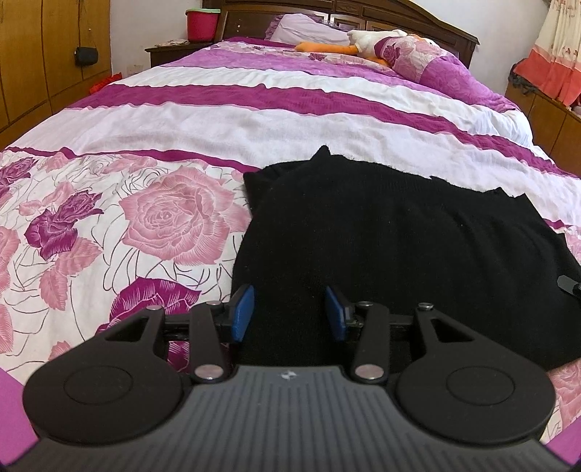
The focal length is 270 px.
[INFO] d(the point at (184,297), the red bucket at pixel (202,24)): 1.97 metres
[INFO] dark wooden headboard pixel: (399,18)
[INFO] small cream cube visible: no
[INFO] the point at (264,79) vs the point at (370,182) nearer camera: the point at (370,182)
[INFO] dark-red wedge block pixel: no dark-red wedge block visible
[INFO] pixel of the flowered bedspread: (108,225)
